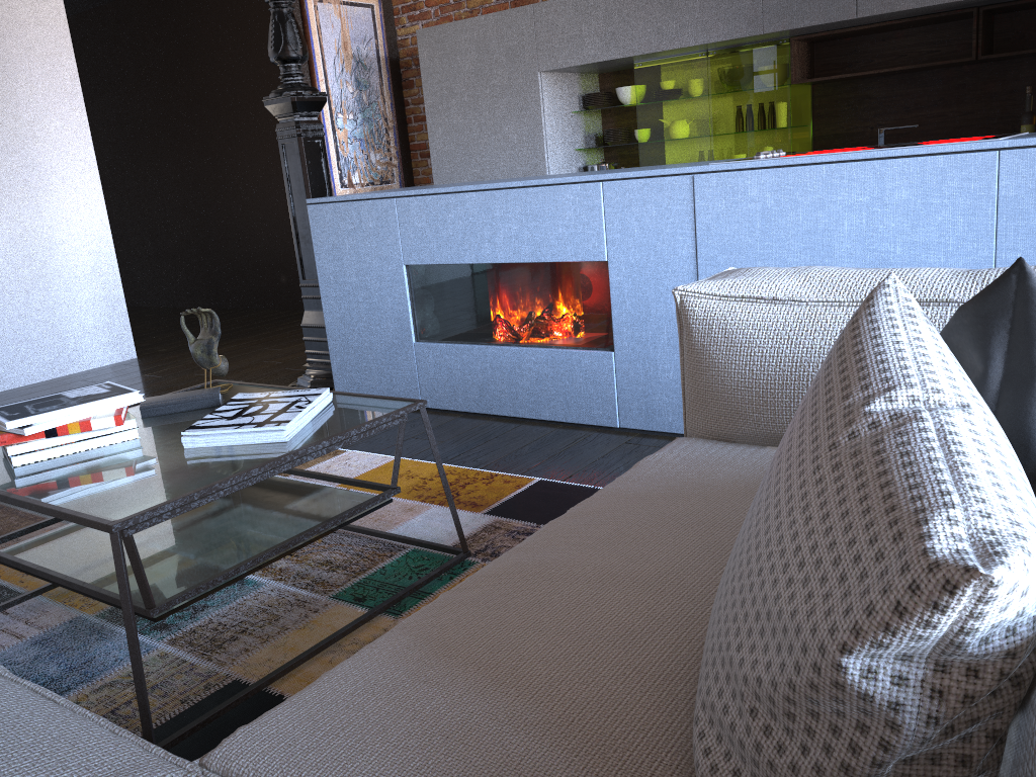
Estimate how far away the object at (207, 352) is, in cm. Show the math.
Endpoints: (194, 307), (220, 377)
Actual span ~ 19.0 cm
Span in the image = sqrt((220 - 194)**2 + (377 - 307)**2) = 75 px
Focal length ~ 900 px
Distance from the camera = focal length * actual span / span in the image = 900 * 19.0 / 75 = 228.0 cm
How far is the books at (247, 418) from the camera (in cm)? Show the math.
Endpoints: (182, 442), (332, 394)
Actual span ~ 34.2 cm
Span in the image = sqrt((332 - 182)**2 + (442 - 394)**2) = 157 px
Distance from the camera = focal length * actual span / span in the image = 900 * 34.2 / 157 = 196.1 cm
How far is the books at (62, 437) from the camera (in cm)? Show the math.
Endpoints: (5, 448), (134, 419)
Actual span ~ 28.4 cm
Span in the image = sqrt((134 - 5)**2 + (448 - 419)**2) = 132 px
Distance from the camera = focal length * actual span / span in the image = 900 * 28.4 / 132 = 193.6 cm
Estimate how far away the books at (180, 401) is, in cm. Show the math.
Endpoints: (139, 407), (220, 395)
Actual span ~ 20.0 cm
Span in the image = sqrt((220 - 139)**2 + (407 - 395)**2) = 82 px
Distance from the camera = focal length * actual span / span in the image = 900 * 20.0 / 82 = 219.5 cm
